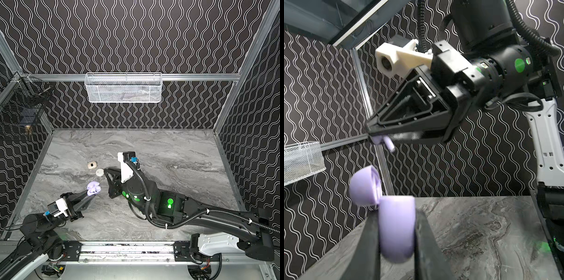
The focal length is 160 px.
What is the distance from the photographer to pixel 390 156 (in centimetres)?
101.2

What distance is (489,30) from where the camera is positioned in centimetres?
18.3

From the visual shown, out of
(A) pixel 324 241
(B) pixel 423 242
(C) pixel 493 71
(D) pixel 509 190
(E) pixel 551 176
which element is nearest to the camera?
(B) pixel 423 242

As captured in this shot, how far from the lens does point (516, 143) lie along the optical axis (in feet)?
2.334

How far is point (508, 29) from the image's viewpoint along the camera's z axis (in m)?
0.187

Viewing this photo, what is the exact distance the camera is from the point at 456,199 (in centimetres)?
78.8

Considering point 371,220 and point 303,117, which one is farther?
point 303,117

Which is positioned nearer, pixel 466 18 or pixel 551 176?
pixel 466 18

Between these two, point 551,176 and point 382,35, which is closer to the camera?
point 551,176

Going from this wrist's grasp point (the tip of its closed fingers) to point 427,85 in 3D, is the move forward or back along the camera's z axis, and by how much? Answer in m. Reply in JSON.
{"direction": "forward", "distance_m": 0.062}

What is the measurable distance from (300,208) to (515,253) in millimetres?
734

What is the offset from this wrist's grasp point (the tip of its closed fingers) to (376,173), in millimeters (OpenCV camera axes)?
(-15, -25, 5)

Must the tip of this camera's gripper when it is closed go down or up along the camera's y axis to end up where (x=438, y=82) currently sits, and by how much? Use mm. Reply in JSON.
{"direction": "up", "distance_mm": 101}

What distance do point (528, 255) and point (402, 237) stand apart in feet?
1.651

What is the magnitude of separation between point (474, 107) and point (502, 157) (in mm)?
653

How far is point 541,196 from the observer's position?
16.17 inches

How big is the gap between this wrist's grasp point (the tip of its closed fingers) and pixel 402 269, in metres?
0.478

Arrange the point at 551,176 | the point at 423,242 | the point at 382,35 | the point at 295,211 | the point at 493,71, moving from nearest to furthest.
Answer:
the point at 423,242 → the point at 493,71 → the point at 551,176 → the point at 295,211 → the point at 382,35

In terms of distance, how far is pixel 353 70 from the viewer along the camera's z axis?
955 mm

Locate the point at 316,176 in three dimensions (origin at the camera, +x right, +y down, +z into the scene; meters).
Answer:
(-0.487, 0.157, 0.648)

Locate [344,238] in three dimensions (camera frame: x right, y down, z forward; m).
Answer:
(-0.354, 0.408, 0.668)

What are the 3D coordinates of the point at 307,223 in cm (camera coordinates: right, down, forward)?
(-47.5, 31.7, 58.4)

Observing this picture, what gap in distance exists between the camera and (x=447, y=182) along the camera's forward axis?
0.874m

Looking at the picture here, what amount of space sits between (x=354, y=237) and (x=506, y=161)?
2.394 ft

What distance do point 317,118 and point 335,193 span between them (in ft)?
1.163

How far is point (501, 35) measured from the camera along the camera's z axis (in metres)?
0.187

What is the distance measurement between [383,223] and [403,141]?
93 millimetres
